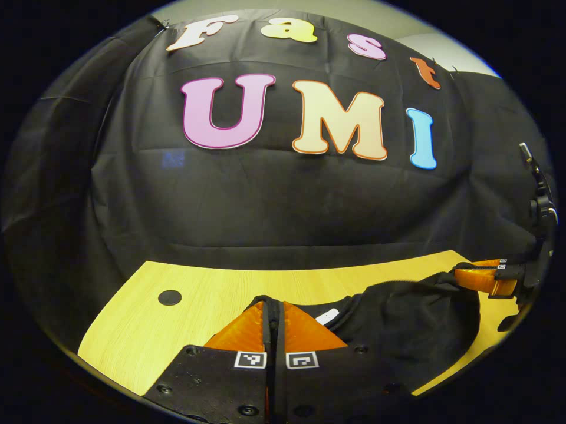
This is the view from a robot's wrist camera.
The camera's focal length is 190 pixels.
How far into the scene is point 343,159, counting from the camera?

About 51.4 centimetres

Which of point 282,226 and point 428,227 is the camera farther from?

Point 428,227

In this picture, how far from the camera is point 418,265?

About 41.2 centimetres

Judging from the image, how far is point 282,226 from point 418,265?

About 42.8 centimetres

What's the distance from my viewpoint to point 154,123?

About 41.7 centimetres

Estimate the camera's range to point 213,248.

About 52.9 centimetres

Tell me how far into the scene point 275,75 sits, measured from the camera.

About 41.7 centimetres

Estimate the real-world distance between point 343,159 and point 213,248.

About 49.3 centimetres

